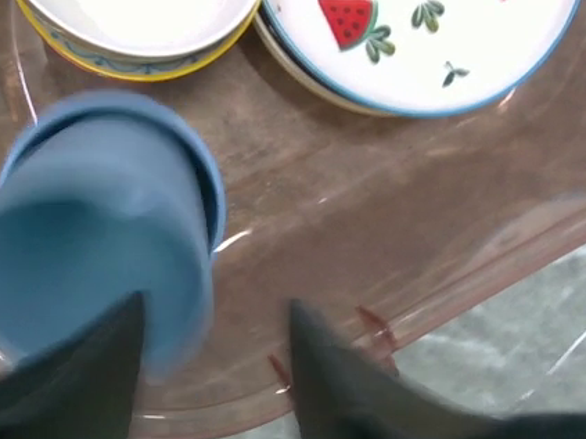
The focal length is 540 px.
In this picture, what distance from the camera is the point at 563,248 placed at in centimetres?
23.1

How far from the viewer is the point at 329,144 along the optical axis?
36.8 cm

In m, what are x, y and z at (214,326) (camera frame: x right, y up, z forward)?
(-0.052, -0.070, 0.353)

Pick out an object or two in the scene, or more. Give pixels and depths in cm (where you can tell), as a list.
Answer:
- light-blue cup (81, 238)
- plastic bin (420, 204): 38.9 cm

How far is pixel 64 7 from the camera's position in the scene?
22.5 centimetres

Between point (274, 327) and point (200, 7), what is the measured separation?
0.679 ft

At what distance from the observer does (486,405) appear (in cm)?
41.4

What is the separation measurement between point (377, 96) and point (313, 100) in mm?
55

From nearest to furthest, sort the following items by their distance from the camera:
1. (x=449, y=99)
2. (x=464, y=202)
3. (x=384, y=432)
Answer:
1. (x=384, y=432)
2. (x=449, y=99)
3. (x=464, y=202)

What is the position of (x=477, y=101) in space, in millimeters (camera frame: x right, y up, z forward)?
(107, 69, 332)

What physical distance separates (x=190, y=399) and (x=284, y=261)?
11.2 cm

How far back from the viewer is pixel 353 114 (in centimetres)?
37.1

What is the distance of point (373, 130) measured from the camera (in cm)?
37.6

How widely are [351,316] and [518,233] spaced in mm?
141

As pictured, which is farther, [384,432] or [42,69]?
[42,69]

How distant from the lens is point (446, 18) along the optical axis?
33.4 centimetres

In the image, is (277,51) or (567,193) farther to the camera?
(567,193)

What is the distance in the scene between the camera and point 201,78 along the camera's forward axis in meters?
0.342
